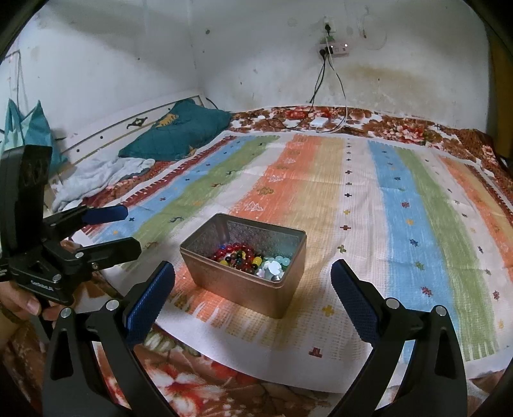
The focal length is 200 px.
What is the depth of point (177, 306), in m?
0.23
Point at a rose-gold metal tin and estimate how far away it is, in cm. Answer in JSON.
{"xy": [256, 289], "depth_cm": 19.1}
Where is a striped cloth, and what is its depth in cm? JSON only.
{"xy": [385, 199], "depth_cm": 37.0}
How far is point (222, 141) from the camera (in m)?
0.92
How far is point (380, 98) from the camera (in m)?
0.81
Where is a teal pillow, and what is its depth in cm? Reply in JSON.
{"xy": [180, 131], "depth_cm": 84.0}
